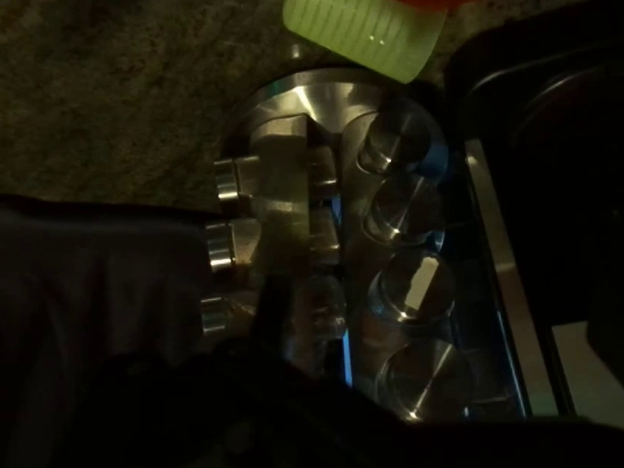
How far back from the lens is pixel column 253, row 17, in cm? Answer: roughly 38.3 centimetres
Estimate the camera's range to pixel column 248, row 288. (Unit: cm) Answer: roughly 36.6 centimetres
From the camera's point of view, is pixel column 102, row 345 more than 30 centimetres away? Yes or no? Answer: yes
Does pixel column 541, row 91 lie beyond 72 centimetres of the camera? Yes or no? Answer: no
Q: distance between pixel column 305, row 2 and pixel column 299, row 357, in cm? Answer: roughly 20.2 centimetres
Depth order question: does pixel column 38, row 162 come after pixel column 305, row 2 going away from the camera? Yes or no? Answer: yes
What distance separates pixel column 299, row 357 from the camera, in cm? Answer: roughly 32.4 centimetres
